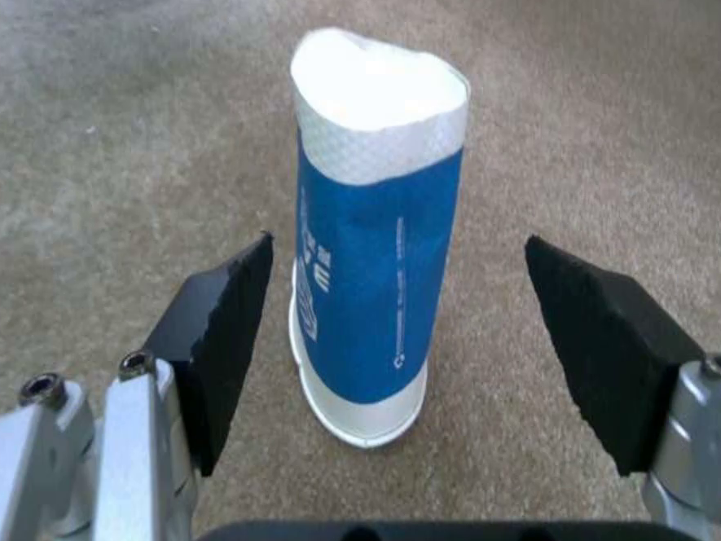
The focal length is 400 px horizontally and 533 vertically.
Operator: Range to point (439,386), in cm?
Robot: 23.3cm
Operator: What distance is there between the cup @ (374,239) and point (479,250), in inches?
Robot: 6.8in
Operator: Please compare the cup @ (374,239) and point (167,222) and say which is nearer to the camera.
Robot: the cup @ (374,239)
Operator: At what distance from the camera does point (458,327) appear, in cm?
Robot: 25.8cm
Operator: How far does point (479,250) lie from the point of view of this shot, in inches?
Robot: 11.6in
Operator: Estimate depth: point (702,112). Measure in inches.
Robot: 17.3in
